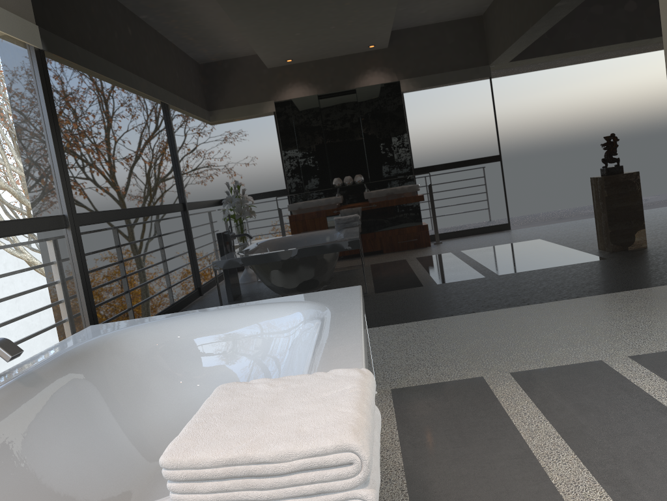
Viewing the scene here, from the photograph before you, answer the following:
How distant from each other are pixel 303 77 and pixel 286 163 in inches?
22.3

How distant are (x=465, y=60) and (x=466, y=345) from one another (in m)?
1.82

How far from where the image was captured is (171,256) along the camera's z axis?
12.9 ft

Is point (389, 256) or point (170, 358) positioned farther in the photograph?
point (389, 256)

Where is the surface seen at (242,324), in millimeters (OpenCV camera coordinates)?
(-404, 354, 2565)

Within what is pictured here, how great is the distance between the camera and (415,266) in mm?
3876

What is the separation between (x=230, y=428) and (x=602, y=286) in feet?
11.6

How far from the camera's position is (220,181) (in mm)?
3873

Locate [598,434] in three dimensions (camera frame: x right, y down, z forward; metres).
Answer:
(0.91, 0.65, 1.98)

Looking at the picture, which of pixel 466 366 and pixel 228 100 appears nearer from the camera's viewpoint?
pixel 466 366

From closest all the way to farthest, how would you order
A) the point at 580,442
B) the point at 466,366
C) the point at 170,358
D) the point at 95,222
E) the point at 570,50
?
1. the point at 580,442
2. the point at 170,358
3. the point at 466,366
4. the point at 570,50
5. the point at 95,222

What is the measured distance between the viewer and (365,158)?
3817mm

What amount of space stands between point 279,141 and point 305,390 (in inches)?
118

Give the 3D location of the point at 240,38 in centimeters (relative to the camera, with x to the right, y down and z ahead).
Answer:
(-61, -134, 377)

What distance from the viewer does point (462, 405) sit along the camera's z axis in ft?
7.88

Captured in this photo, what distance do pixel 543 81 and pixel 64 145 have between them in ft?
10.5

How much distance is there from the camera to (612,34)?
3.67m

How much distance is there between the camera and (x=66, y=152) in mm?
3896

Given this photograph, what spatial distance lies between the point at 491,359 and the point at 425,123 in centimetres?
163

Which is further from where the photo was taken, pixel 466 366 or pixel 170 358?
pixel 466 366

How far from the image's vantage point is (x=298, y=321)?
95.9 inches

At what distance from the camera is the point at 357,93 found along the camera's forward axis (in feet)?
12.4

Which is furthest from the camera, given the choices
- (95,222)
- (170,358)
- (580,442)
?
(95,222)
